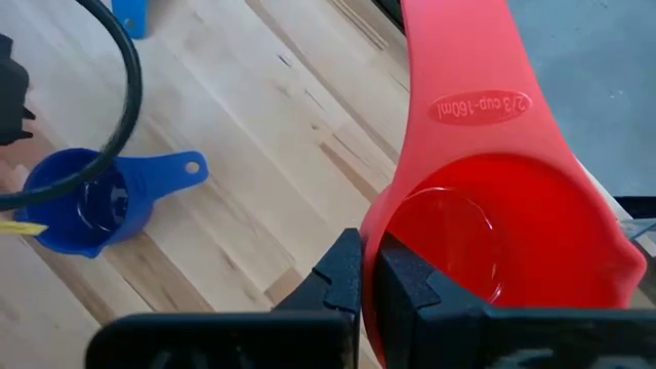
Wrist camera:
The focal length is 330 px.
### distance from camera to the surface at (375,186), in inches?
about 13 in

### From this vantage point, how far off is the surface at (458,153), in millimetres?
about 90 mm

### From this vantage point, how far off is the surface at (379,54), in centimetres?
about 33 cm

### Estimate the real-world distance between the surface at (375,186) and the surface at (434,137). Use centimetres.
about 24 cm

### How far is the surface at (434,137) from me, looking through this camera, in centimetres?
about 9 cm

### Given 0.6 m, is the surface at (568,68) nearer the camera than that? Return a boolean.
false

